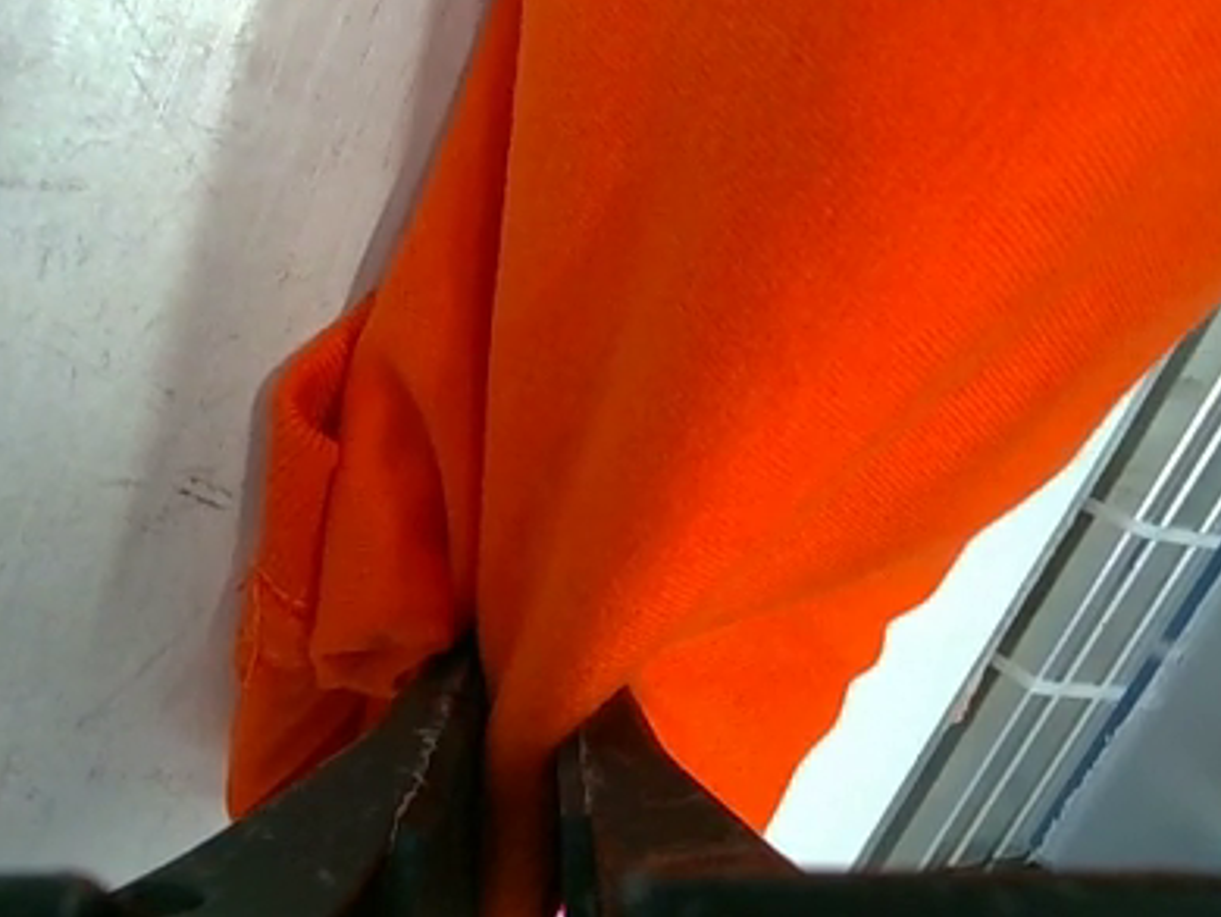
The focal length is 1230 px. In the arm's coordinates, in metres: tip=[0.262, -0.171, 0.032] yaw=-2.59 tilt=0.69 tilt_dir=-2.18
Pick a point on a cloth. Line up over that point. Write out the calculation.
Cloth: at (893, 98)
Going straight down, the gripper lands at: (428, 588)
Gap right in the image ~ 0.029 m
Gap up in the image ~ 0.068 m
Image right, in the arm's axes = (cos(yaw), sin(yaw)) = (cos(-2.59), sin(-2.59)) = (-0.852, -0.524)
Image up, in the arm's axes = (-sin(yaw), cos(yaw)) = (0.524, -0.852)
Move = gap right * image right + gap up * image up = 0.029 * (-0.852, -0.524) + 0.068 * (0.524, -0.852) = (0.011, -0.073) m
New position = tip + move = (0.262, -0.171) + (0.011, -0.073) = (0.273, -0.244) m
Length of the move = sqrt(0.011**2 + (-0.073)**2) = 0.074 m
Lined up before moving (within 0.02 m)? 0.074 >= 0.02, so no
